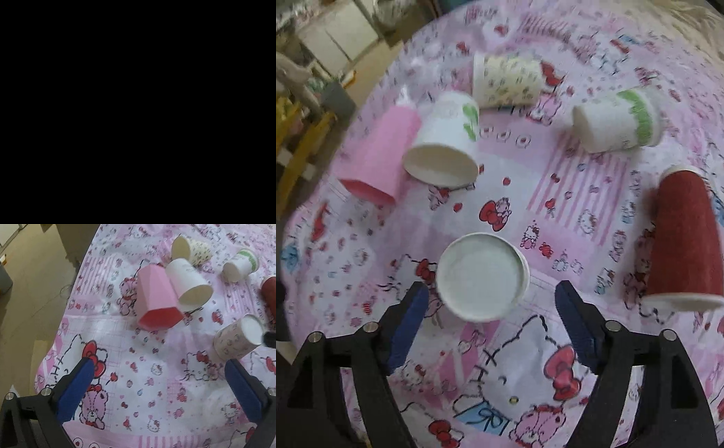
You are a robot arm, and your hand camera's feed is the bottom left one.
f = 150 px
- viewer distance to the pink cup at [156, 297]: 200 millimeters
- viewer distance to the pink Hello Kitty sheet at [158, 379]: 216 millimeters
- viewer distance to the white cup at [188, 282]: 219 millimeters
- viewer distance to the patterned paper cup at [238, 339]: 189 millimeters
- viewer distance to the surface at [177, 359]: 234 millimeters
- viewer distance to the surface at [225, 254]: 339 millimeters
